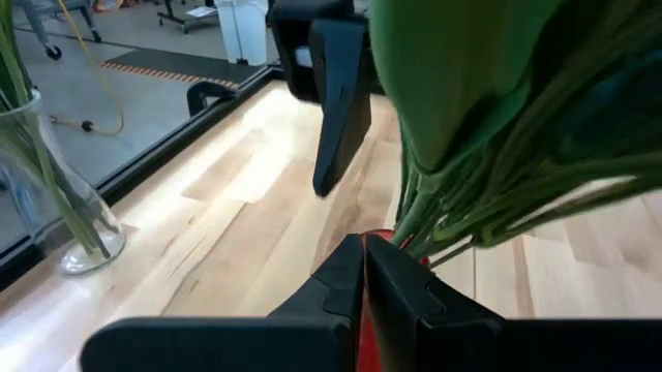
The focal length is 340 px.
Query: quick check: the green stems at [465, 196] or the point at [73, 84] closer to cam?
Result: The green stems at [465, 196].
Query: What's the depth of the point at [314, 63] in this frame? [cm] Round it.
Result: 16 cm.
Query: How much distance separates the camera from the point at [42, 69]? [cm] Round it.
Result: 283 cm.
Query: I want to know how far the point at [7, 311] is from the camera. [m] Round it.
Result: 0.25 m.
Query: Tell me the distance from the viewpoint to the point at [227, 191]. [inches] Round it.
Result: 14 in.
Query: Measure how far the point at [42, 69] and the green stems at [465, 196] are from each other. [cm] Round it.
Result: 386 cm.
